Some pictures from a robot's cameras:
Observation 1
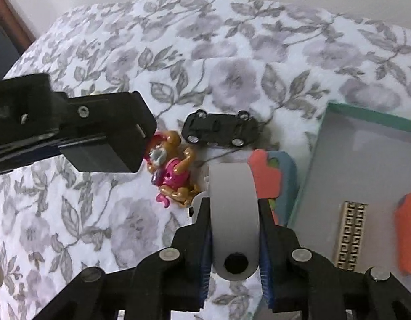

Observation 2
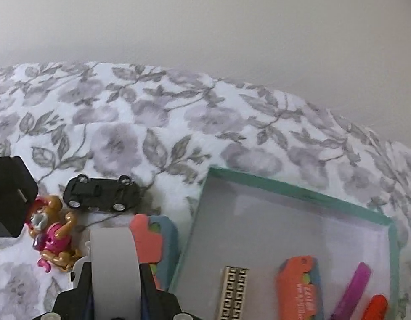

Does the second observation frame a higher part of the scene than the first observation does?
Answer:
yes
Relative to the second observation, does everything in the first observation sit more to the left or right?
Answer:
right
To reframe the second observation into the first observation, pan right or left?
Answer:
left
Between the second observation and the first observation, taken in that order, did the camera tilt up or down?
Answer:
down
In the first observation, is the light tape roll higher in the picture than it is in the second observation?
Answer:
yes
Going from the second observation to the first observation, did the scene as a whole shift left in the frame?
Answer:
no
